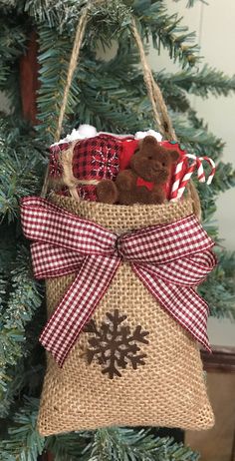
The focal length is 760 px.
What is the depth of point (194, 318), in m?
0.45
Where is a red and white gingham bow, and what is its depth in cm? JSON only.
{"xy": [102, 260], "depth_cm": 43.7}
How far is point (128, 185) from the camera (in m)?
0.43
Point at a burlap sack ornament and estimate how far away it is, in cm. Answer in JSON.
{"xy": [120, 305], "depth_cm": 43.8}
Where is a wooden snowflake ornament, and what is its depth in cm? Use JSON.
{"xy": [116, 344], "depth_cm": 43.7}
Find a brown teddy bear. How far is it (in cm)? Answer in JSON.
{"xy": [140, 176], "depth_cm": 43.1}
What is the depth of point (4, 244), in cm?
51.3
